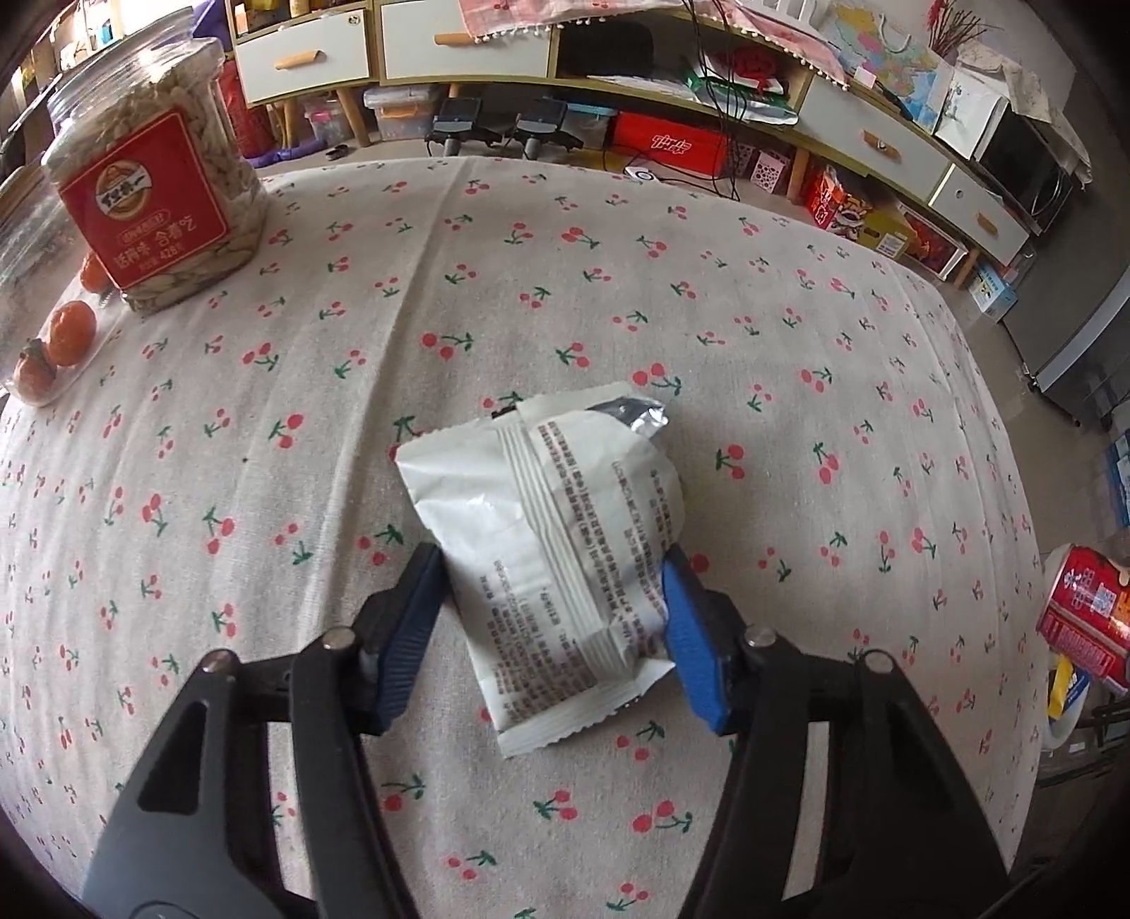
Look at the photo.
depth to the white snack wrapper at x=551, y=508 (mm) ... 108
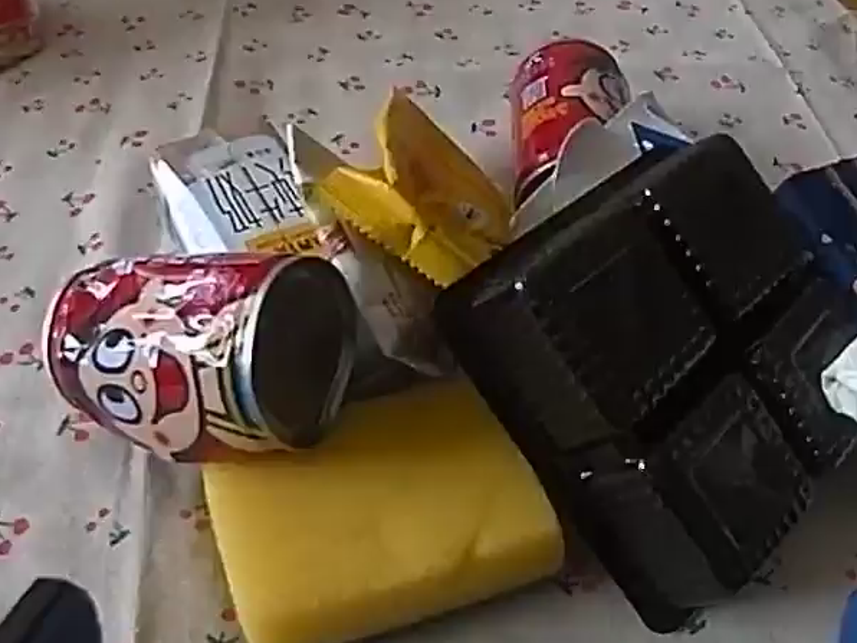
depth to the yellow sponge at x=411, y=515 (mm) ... 224
